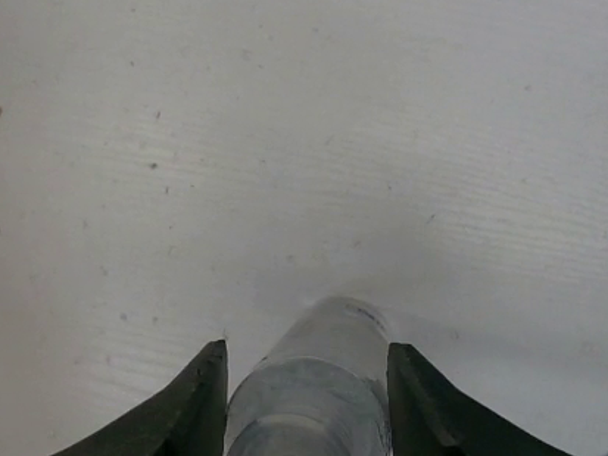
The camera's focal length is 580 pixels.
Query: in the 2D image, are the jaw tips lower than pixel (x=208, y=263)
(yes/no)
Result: yes
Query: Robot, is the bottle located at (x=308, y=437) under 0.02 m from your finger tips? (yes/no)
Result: no
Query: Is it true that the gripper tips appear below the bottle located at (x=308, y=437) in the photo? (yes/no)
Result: no
